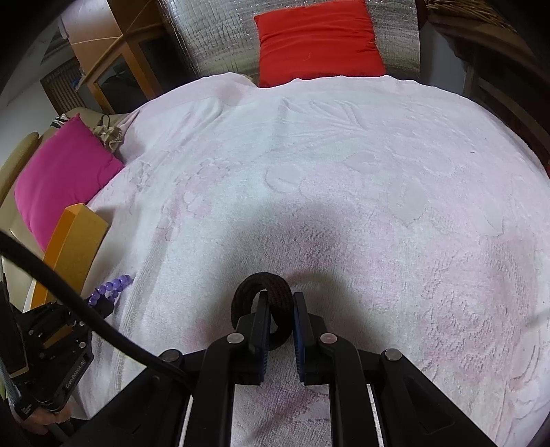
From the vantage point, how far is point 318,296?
0.444 feet

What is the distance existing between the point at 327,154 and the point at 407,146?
9.8 centimetres

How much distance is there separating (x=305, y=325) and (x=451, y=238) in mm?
142

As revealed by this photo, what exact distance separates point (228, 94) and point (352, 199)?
449 millimetres

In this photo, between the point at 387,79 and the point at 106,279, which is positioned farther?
the point at 387,79

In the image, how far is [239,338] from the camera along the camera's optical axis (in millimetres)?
75

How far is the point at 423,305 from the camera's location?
0.369 feet

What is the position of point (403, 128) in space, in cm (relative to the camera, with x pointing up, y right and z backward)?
(14.7, 16.4, -21.1)

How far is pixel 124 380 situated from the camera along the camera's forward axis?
12.9cm

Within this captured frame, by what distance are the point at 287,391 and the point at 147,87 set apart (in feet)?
3.487

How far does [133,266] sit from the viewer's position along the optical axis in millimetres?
205

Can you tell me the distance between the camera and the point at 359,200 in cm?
16.6

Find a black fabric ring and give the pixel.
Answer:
[281, 302]

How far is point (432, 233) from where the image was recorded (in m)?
0.136

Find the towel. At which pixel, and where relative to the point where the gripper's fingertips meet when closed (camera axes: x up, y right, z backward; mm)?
[344,172], offset (102, 61, -57)

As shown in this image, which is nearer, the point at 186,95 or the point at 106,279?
the point at 106,279

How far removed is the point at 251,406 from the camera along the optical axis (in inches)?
4.09

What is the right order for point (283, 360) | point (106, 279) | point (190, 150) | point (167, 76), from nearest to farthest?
point (283, 360) < point (106, 279) < point (190, 150) < point (167, 76)

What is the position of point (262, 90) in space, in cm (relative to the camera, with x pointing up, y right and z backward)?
(38.4, -4.1, -43.8)
